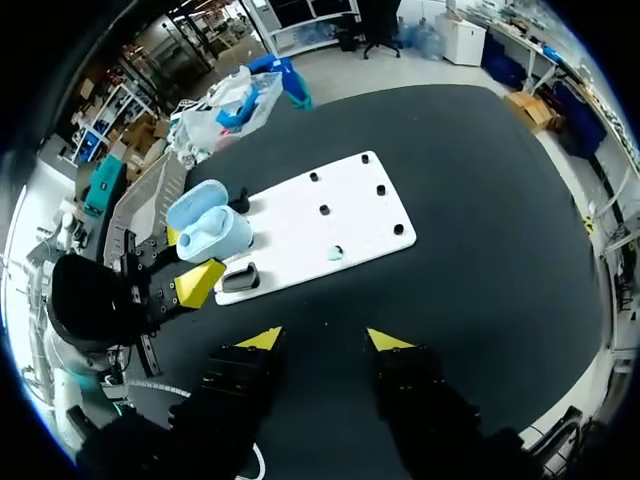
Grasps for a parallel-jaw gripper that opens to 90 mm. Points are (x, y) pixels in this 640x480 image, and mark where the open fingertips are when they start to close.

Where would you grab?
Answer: [[332, 239], [338, 271]]

